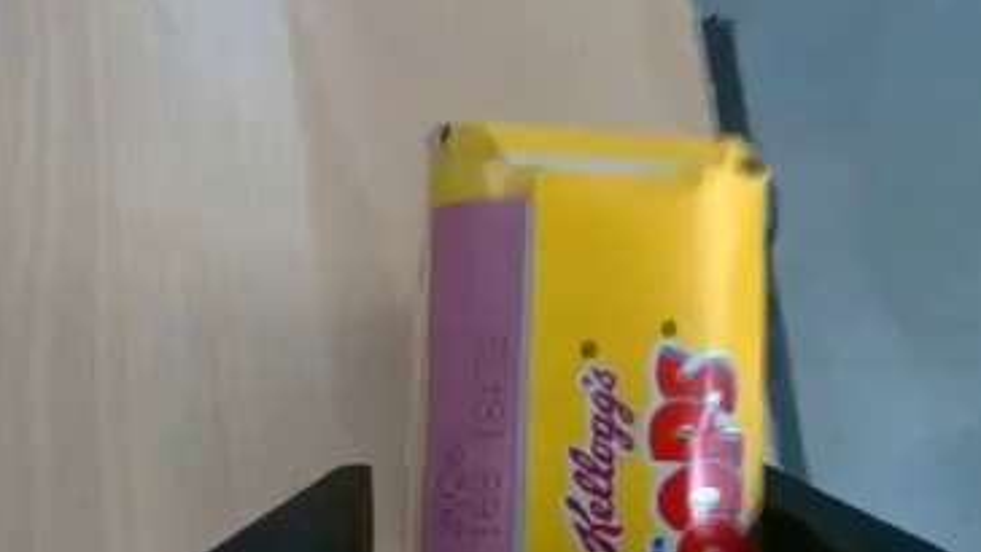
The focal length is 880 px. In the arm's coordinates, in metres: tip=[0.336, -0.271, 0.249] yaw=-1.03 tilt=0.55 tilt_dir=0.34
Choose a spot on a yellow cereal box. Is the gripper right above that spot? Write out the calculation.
Yellow cereal box: at (596, 281)
Going straight down, the gripper lands at: (562, 496)
Offset right in the image ~ -0.002 m
Offset up in the image ~ 0.021 m
Image right, in the arm's axes = (cos(yaw), sin(yaw)) = (cos(-1.03), sin(-1.03)) = (0.515, -0.857)
Image up, in the arm's axes = (-sin(yaw), cos(yaw)) = (0.857, 0.515)
Move = offset right * image right + offset up * image up = -0.002 * (0.515, -0.857) + 0.021 * (0.857, 0.515) = (0.017, 0.013) m
New position = tip + move = (0.336, -0.271) + (0.017, 0.013) = (0.353, -0.258) m
Distance to move = sqrt(0.017**2 + 0.013**2) = 0.021 m
Lined up (within 0.02 m)? 0.021 >= 0.02, so no
